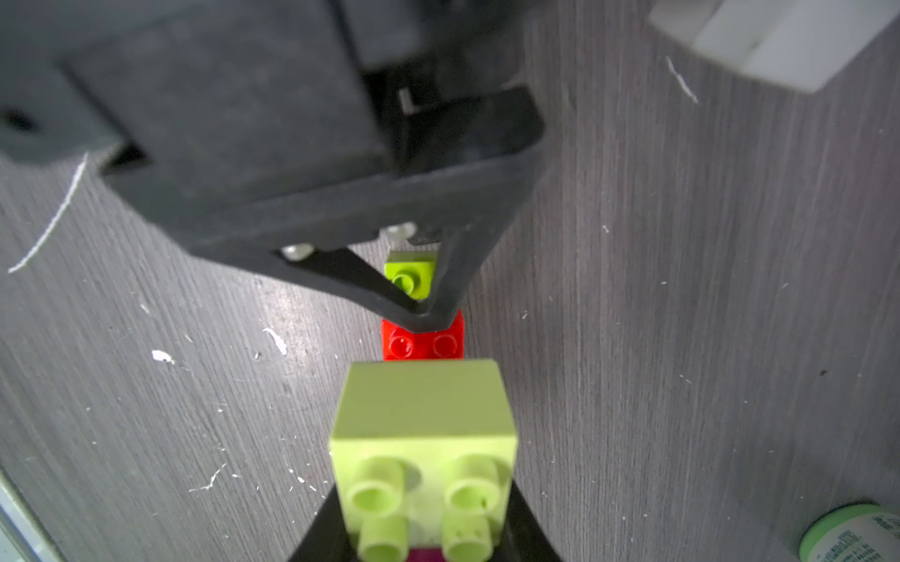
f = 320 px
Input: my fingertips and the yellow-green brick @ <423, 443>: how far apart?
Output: It measures 4.9 cm.
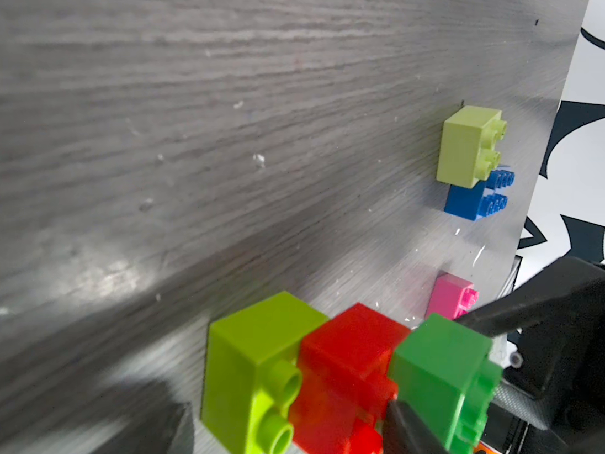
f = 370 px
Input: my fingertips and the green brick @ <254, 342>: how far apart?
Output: It measures 2.2 cm.
